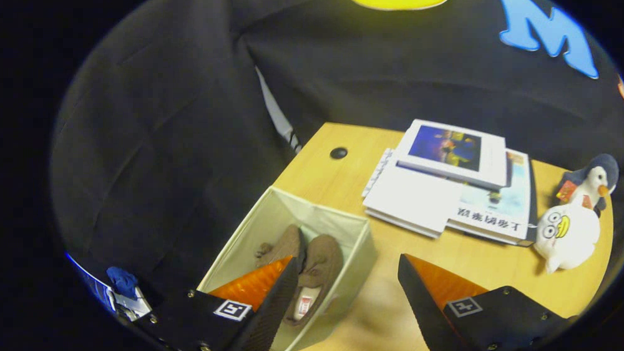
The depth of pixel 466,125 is 45.2 cm.
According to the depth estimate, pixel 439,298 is 6.8 cm from the camera.
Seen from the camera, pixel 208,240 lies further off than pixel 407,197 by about 49.0 cm.
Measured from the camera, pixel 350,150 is 62.4 cm away.
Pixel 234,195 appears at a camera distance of 91.1 cm.
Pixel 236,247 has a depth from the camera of 30.8 cm.
